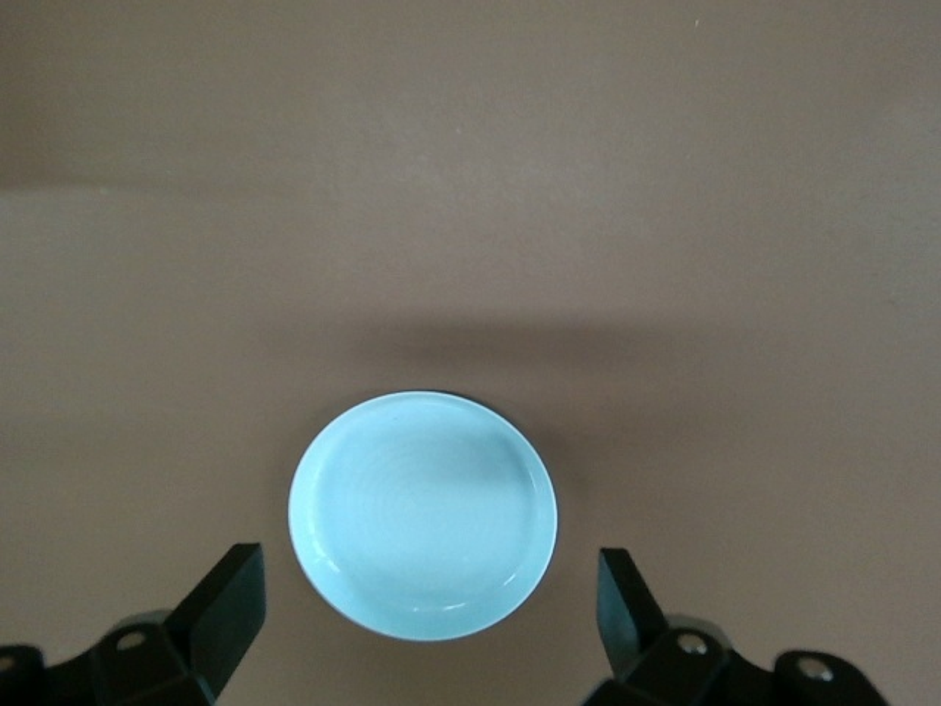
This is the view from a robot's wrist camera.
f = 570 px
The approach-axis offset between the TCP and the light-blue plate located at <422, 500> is 23.0 centimeters.
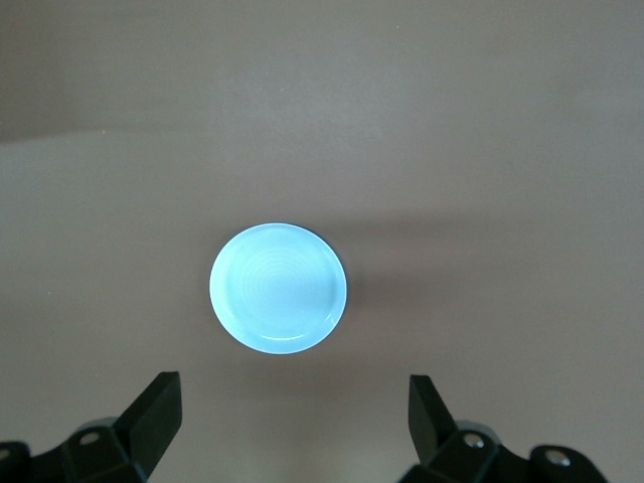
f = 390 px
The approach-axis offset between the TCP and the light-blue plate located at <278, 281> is 36.6 centimeters.
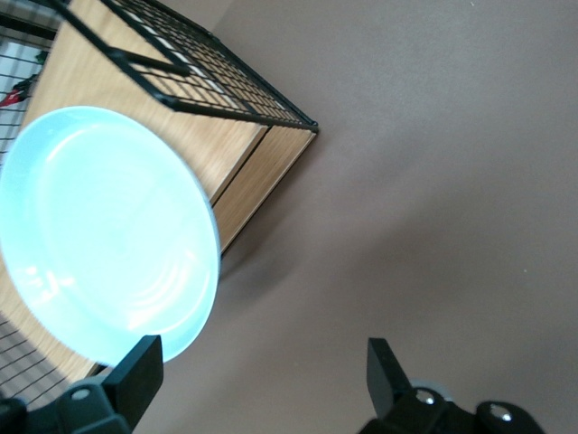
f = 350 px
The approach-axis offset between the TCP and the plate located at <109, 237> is 9.7 centimeters.
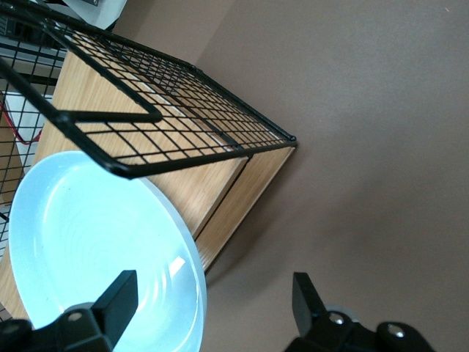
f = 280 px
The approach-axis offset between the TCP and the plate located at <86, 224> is 5.4 centimeters.
